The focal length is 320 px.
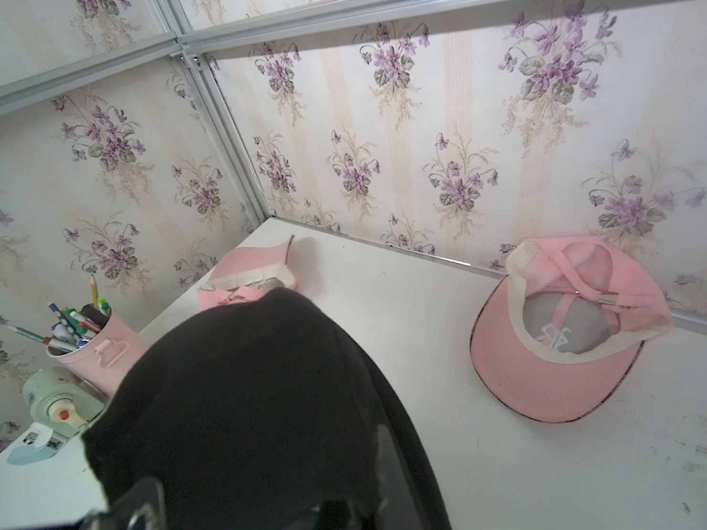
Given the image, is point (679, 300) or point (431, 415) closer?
point (431, 415)

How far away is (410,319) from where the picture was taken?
0.523 m

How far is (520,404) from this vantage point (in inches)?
15.10

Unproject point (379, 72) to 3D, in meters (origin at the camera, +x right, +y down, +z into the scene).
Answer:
(0.041, -0.280, 0.497)

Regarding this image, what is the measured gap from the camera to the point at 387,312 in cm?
54.4

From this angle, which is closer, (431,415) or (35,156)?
(431,415)

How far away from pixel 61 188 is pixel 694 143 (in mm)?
911

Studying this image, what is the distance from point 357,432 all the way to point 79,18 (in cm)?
75.6

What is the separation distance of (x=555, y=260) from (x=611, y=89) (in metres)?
0.213

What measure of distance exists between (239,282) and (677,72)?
2.272 ft

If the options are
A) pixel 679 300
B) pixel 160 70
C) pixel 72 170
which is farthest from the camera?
pixel 160 70

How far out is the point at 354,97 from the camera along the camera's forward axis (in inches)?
21.50

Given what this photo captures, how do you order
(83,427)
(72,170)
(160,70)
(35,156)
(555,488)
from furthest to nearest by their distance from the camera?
(160,70) > (72,170) > (35,156) > (83,427) > (555,488)

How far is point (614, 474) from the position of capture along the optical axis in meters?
0.327

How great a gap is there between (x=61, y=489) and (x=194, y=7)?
755mm

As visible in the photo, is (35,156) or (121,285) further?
(121,285)

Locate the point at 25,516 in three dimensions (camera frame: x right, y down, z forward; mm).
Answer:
(-435, 310, 442)

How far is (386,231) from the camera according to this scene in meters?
0.682

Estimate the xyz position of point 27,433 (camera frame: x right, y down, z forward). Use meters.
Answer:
(-0.518, 0.251, 0.530)

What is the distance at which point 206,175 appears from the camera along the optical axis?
761 millimetres

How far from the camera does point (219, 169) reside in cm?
78.4

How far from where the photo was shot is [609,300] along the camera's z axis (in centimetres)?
43.5

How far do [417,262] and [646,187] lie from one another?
34.1 cm
